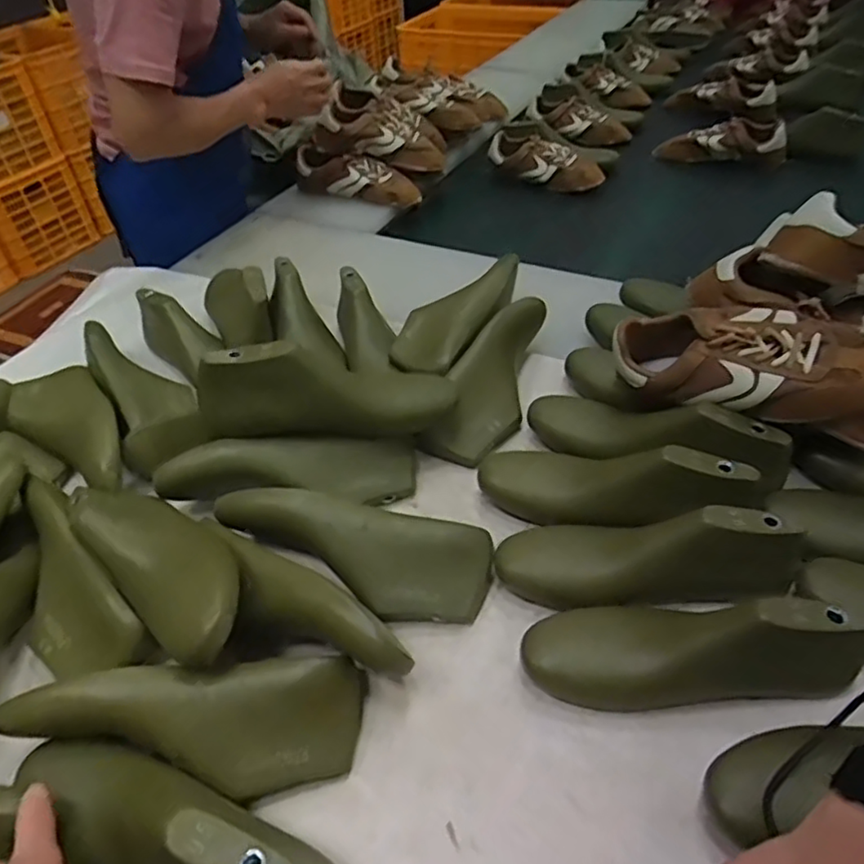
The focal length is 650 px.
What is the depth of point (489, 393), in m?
0.72
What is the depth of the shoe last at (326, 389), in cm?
66.3
